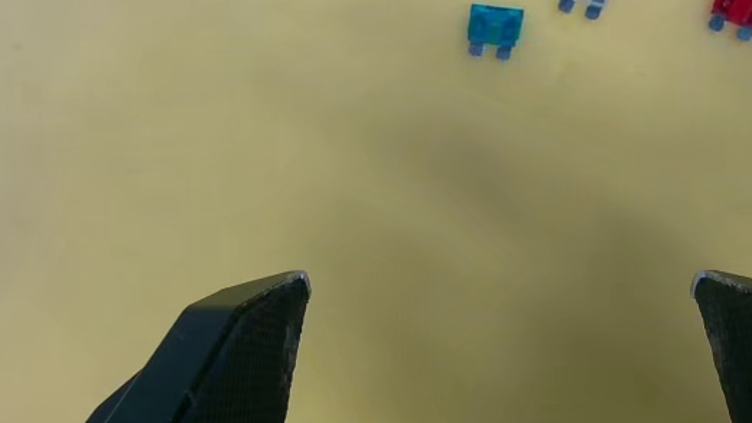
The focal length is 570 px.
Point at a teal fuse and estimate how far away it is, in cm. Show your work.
Pixel: (494, 28)
Edges: (468, 29), (518, 34)
Span in pixels = sqrt((518 - 468)^2 + (34 - 29)^2) = 50 px
Actual span: about 1.7 cm
Depth = focal length * actual span / span in pixels = 570 * 1.7 / 50 = 19.4 cm
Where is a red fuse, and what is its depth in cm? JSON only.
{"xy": [744, 6], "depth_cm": 18.5}
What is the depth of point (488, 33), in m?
0.194
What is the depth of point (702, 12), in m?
0.192
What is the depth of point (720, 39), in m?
0.188
